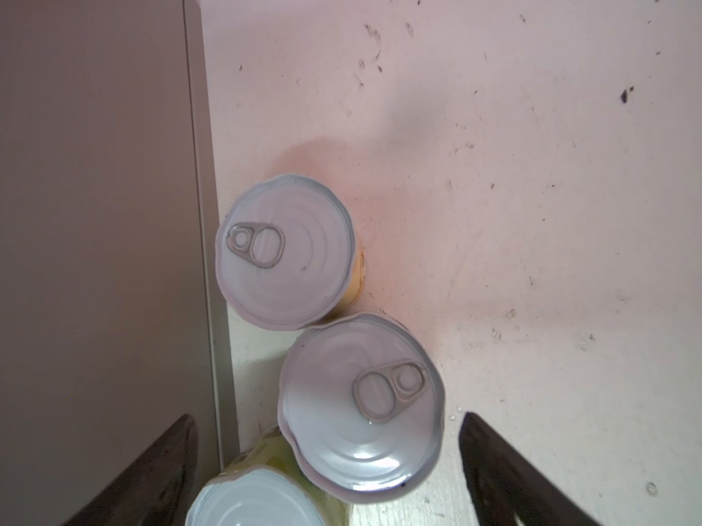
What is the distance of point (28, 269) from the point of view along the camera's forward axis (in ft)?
0.318

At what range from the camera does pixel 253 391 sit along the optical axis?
19.9cm

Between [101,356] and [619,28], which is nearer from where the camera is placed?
[101,356]

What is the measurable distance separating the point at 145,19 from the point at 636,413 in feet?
1.197

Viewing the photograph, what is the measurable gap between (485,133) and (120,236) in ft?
0.734

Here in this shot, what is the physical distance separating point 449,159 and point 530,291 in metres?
0.092

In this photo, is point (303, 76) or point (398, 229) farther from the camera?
point (303, 76)

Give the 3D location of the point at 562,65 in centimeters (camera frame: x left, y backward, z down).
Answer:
(-13.5, -20.3, -11.9)

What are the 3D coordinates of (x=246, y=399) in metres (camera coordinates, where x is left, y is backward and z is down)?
(0.073, -0.199, 0.088)

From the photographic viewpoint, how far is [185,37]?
0.735ft

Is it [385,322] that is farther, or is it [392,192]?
[392,192]

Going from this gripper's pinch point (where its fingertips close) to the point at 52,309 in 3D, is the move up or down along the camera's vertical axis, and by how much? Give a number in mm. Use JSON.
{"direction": "up", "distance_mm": 33}

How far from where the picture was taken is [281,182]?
0.499ft

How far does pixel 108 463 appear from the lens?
0.374ft

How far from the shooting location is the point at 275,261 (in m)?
0.146

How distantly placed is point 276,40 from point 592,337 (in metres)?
0.293

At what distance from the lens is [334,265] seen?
5.65 inches

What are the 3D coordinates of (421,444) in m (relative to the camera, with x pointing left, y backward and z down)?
(-0.029, -0.127, 0.071)

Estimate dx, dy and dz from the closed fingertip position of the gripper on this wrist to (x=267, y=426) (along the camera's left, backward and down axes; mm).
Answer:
(46, -100, 53)

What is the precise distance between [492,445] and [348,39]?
0.256 metres

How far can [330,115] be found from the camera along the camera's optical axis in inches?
8.68

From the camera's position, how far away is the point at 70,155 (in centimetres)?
11.9

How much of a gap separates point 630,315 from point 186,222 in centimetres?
26.9

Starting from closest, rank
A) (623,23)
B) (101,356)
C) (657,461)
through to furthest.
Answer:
(101,356) < (657,461) < (623,23)

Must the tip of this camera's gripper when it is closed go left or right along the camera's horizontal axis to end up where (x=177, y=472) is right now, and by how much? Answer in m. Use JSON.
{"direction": "left", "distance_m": 0.037}

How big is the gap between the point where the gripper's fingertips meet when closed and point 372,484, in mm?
54

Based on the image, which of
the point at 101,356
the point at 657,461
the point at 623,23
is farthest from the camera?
the point at 623,23
